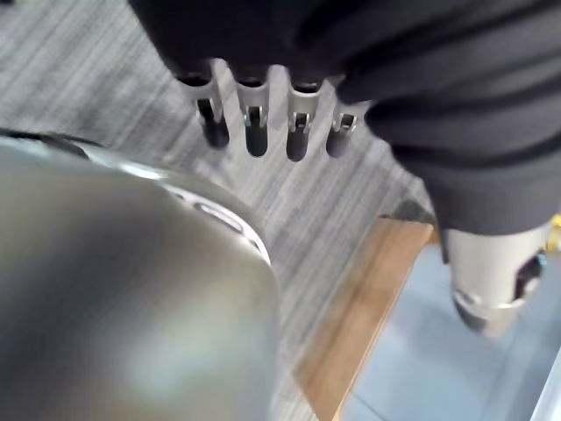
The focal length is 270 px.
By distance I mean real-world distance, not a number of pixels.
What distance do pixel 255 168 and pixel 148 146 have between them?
0.719ft

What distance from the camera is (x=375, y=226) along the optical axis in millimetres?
774

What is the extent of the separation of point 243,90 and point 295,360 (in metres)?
0.74

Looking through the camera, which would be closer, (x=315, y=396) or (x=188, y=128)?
(x=188, y=128)

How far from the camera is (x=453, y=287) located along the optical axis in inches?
4.66

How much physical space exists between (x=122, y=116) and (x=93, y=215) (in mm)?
475

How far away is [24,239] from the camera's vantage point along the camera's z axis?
0.12m

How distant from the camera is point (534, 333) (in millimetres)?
409

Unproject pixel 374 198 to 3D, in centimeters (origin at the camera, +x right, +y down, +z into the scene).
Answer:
(25.0, -8.0, 77.0)

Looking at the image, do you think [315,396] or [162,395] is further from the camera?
[315,396]

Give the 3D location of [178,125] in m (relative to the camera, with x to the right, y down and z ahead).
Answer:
(-0.217, -0.204, 0.552)

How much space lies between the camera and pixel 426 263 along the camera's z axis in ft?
1.99

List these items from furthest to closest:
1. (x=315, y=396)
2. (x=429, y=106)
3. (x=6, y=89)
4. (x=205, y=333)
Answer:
(x=315, y=396) > (x=6, y=89) > (x=205, y=333) > (x=429, y=106)

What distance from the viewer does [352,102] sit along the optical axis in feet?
0.20

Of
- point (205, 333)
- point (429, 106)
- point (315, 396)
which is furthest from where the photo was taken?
point (315, 396)

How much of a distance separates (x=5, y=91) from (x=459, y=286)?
2.209 feet

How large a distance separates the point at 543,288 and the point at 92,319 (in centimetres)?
57.3

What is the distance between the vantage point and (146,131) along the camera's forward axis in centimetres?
53.2

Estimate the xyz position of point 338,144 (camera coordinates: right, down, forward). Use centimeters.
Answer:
(3.0, -4.8, 15.8)

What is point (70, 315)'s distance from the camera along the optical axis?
115 mm

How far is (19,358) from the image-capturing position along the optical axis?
10.0cm

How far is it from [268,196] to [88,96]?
15.10 inches

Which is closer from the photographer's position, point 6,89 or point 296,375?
point 6,89
